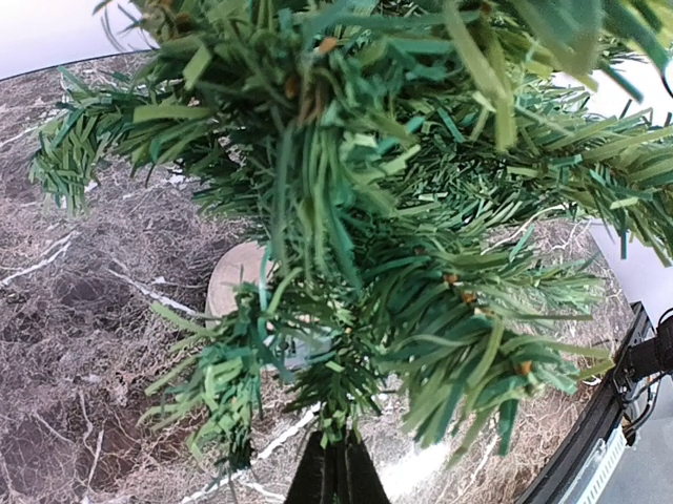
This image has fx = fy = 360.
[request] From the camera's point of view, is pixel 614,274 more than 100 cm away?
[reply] no
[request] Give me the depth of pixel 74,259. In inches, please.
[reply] 10.1
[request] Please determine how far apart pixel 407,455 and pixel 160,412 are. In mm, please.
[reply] 210
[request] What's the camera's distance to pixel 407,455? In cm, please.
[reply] 28.0
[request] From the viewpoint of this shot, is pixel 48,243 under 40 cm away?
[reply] yes
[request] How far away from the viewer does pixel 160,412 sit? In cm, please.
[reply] 22.6
